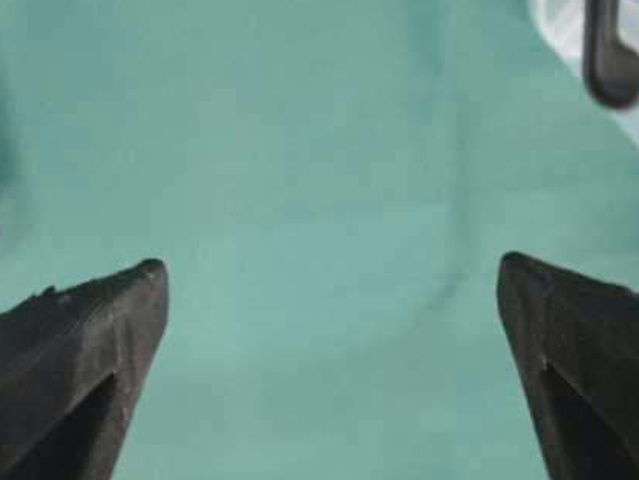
Measured from the camera, pixel (137, 95) is 36.7 centimeters away.
As far as I can tell, pixel (112, 287) is 14.5 centimeters from the camera.
Between pixel (259, 313) and pixel (101, 92), the lens is nearest to pixel (101, 92).
Measured in 3D, the distance from pixel (137, 95) to pixel (527, 207) is 16.7 centimeters.
Seen from the camera, pixel (135, 437) lies at a depth of 44.4 centimeters.
Between pixel (58, 322) and pixel (527, 207), the one closer to the camera is pixel (58, 322).
